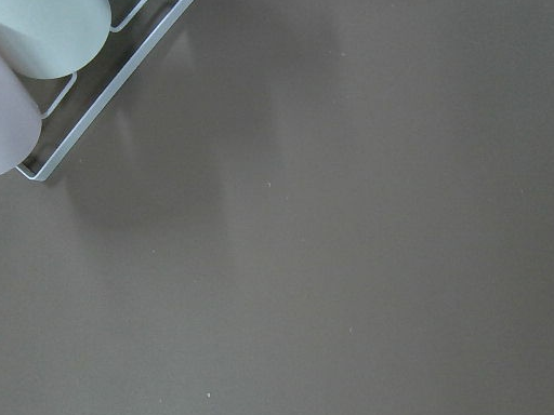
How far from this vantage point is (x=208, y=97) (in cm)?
38.7

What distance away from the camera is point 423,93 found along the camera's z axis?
372mm

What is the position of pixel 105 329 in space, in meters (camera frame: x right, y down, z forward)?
(-0.133, 0.094, 0.386)

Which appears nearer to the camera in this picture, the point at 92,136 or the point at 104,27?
the point at 104,27

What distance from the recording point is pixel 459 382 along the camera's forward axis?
0.361 metres

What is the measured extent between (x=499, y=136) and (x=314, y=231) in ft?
0.492

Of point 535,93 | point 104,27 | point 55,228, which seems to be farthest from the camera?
point 55,228

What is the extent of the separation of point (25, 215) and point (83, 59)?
6.08 inches

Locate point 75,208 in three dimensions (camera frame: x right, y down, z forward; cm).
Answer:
(-15.8, 0.0, 39.2)

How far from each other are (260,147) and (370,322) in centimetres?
15.4

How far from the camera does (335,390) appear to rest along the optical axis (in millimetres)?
369

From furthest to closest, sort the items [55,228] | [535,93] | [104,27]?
1. [55,228]
2. [535,93]
3. [104,27]

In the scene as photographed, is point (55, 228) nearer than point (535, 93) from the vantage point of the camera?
No

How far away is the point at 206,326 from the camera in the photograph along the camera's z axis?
1.244 feet

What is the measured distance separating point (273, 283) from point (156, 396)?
0.124 m

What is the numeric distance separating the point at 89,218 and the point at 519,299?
1.071 ft

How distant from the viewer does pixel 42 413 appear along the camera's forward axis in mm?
387

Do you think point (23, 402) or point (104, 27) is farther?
point (23, 402)

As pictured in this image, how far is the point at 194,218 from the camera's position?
1.258ft

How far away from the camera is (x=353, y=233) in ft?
1.222

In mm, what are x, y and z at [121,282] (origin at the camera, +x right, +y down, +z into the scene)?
(-120, 58, 386)

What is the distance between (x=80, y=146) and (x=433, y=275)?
286mm

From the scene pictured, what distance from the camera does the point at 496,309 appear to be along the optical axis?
362mm
